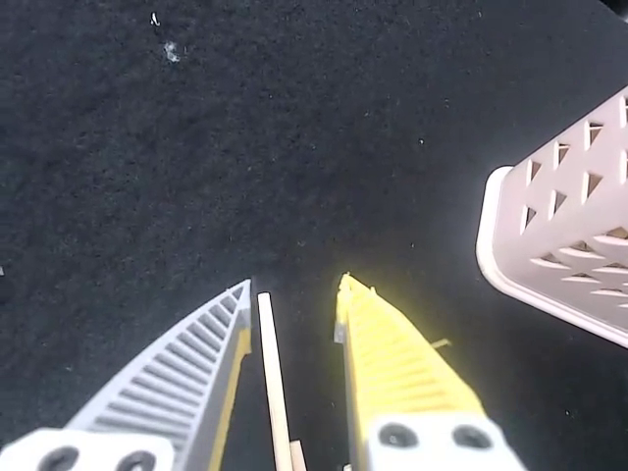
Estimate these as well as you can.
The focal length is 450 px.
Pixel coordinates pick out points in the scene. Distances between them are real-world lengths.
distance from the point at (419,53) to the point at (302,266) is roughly 15.7 cm
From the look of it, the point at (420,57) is 26.6 cm from the camera.
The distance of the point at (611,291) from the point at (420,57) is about 16.2 cm.
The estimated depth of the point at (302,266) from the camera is 19.4 cm.
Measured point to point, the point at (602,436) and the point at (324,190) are 16.8 cm apart.
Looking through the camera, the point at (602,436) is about 20.0 cm away.
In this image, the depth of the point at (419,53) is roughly 26.7 cm.
